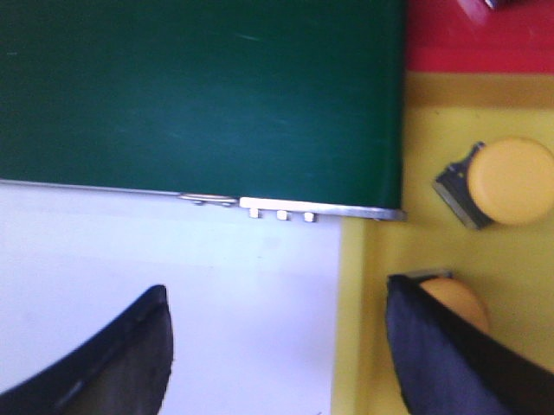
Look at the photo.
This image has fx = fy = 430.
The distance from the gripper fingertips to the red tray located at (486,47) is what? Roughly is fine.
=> ~20 centimetres
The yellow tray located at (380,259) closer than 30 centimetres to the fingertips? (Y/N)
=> Y
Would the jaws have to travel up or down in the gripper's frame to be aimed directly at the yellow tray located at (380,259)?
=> down
